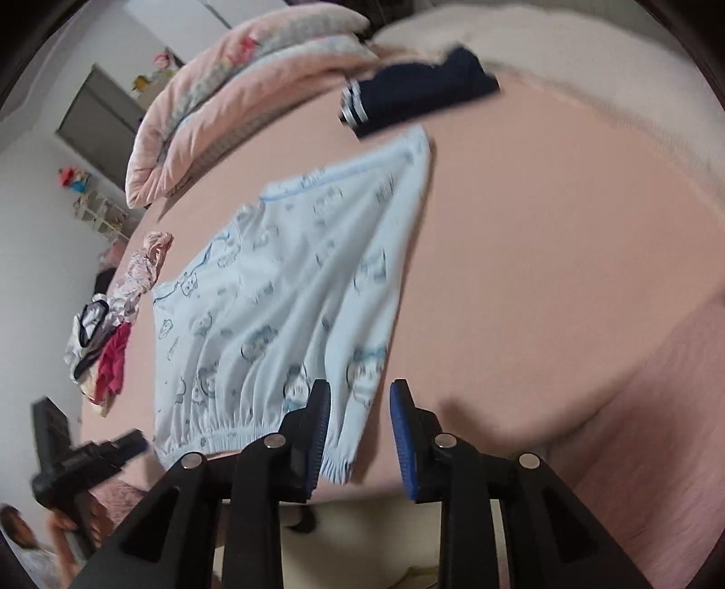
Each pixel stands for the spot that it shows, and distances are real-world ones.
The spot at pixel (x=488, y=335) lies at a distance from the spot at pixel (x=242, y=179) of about 541 mm.
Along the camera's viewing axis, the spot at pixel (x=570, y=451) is 107 mm out.
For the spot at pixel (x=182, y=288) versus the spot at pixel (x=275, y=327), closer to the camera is the spot at pixel (x=275, y=327).
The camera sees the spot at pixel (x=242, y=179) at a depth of 489 mm.
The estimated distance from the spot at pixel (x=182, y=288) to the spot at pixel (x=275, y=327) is 253 mm.
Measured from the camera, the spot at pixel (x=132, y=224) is 1936 mm away.
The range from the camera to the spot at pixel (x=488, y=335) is 160 mm.
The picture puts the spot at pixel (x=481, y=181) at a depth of 213 mm.
